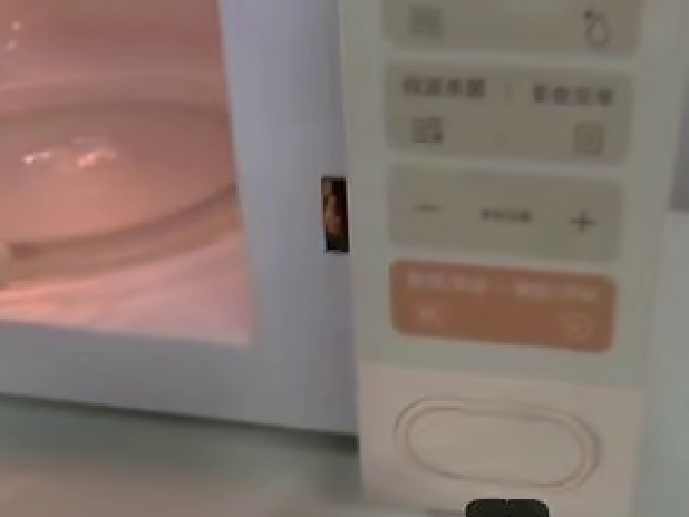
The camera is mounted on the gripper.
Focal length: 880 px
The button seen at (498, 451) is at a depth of 25 centimetres.
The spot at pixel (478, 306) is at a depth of 23 centimetres.
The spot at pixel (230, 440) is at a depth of 32 centimetres.
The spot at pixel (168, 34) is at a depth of 55 centimetres.
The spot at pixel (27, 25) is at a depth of 56 centimetres.
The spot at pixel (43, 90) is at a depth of 52 centimetres.
